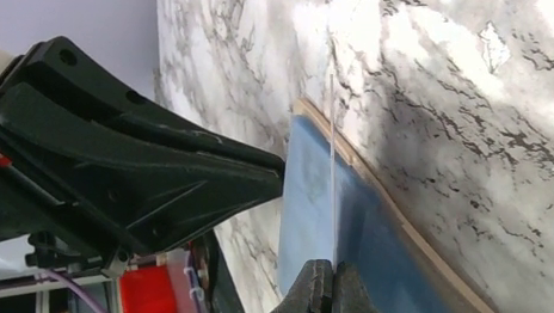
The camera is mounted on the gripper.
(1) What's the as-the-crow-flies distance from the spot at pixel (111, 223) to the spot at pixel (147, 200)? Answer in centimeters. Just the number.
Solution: 2.1
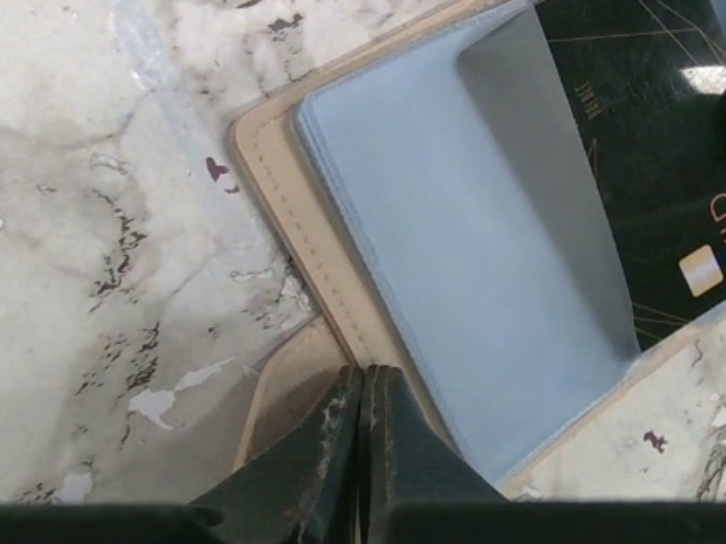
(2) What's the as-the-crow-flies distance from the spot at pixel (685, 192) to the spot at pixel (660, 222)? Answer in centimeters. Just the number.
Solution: 0.9
